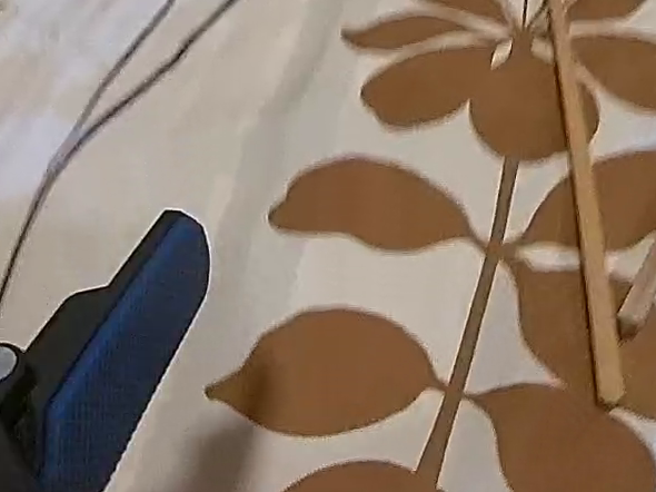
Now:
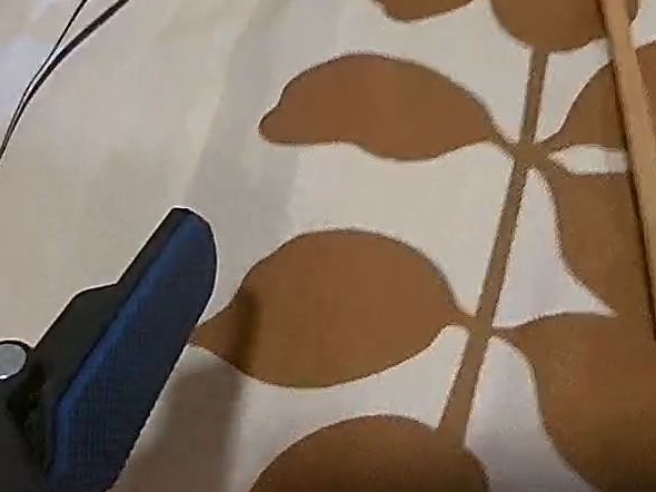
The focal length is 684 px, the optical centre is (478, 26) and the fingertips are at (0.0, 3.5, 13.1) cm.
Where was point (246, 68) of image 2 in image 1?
[256, 160]
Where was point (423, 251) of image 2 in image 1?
[406, 328]
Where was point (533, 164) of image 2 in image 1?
[501, 259]
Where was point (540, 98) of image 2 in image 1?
[510, 202]
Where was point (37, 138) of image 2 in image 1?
[62, 215]
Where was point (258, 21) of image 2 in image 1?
[266, 118]
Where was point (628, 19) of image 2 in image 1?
[588, 134]
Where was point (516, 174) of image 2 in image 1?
[486, 267]
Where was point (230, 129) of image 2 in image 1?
[242, 215]
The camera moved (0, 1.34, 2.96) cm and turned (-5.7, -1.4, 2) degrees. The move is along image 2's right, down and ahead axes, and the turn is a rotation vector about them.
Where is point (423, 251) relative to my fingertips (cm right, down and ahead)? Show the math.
Same point in image 1: (406, 328)
Lens distortion: too large to triangulate
Estimated depth ~ 14.0 cm
Right of the camera ~ -1.2 cm
Down from the camera ~ 4.8 cm
From the fingertips = (right, down, depth) - fingertips = (-1.2, 4.8, 14.0) - (0.0, 3.5, 13.1) = (-1.2, 1.3, 0.9) cm
Is that point where the fingertips would close? maybe
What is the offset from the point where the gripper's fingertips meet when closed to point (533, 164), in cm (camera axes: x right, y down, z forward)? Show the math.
Same point in image 1: (501, 259)
Lens distortion: too large to triangulate
Estimated depth ~ 15.2 cm
Right of the camera = (x - centre x) * depth / focal length = (533 - 478) * 15.2 / 684 = 1.2 cm
Down from the camera = (y - centre y) * depth / focal length = (164 - 26) * 15.2 / 684 = 3.1 cm
From the fingertips = (right, down, depth) - fingertips = (1.2, 3.1, 15.2) - (0.0, 3.5, 13.1) = (1.2, -0.4, 2.1) cm
Is that point where the fingertips would close? no
